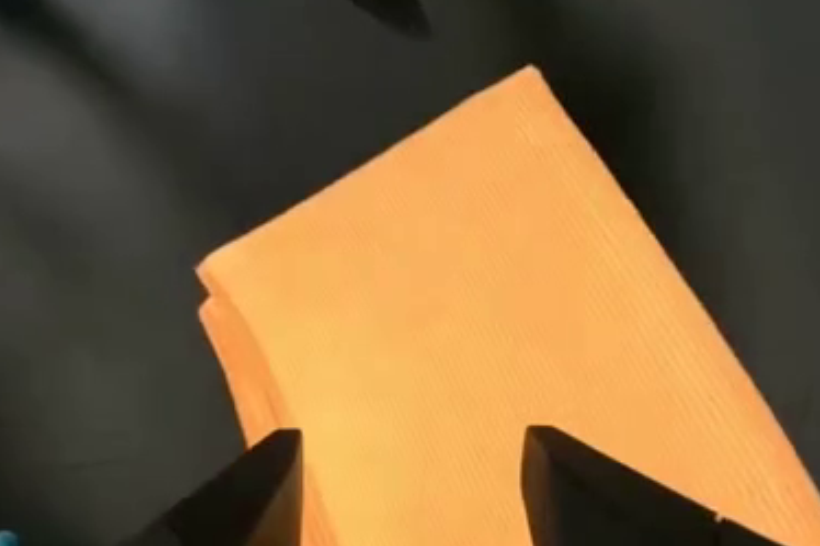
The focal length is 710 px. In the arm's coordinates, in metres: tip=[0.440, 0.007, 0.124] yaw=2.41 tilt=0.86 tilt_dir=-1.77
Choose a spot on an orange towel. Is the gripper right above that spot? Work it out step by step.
Orange towel: at (454, 305)
Spot straight below the gripper: (585, 523)
Error right in the picture ~ -0.034 m
Error up in the picture ~ 0.072 m
Picture right, in the arm's axes = (cos(yaw), sin(yaw)) = (cos(2.41), sin(2.41)) = (-0.744, 0.668)
Picture up, in the arm's axes = (-sin(yaw), cos(yaw)) = (-0.668, -0.744)
Move = error right * picture right + error up * picture up = -0.034 * (-0.744, 0.668) + 0.072 * (-0.668, -0.744) = (-0.023, -0.076) m
Target = tip + move = (0.440, 0.007) + (-0.023, -0.076) = (0.417, -0.069) m
Length of the move = sqrt((-0.023)**2 + (-0.076)**2) = 0.079 m
Lined up (within 0.02 m)? 0.079 >= 0.02, so no
